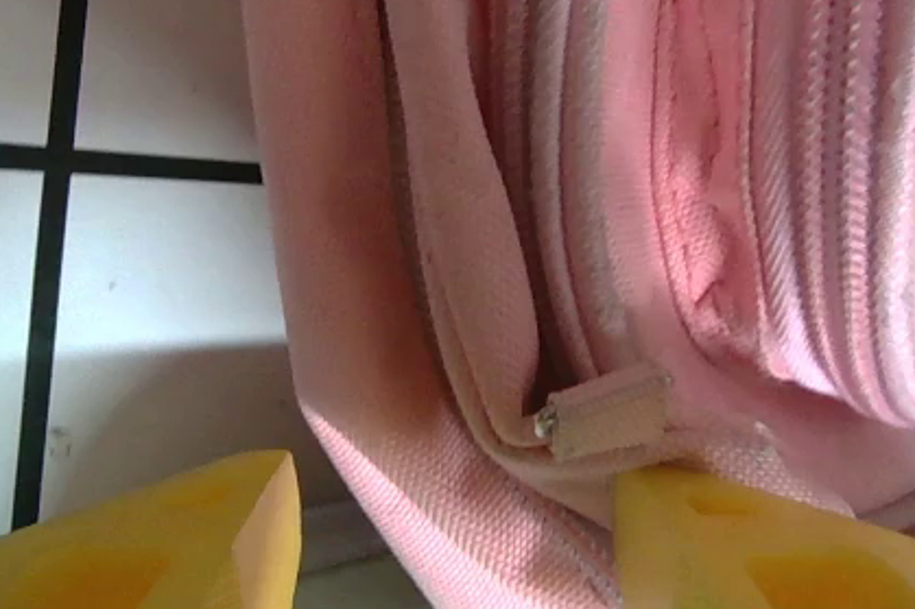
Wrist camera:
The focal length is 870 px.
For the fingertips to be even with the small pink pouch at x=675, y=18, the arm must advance 1.0 inches.
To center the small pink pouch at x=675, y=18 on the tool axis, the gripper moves 0.9 inches right and 1.8 inches up.
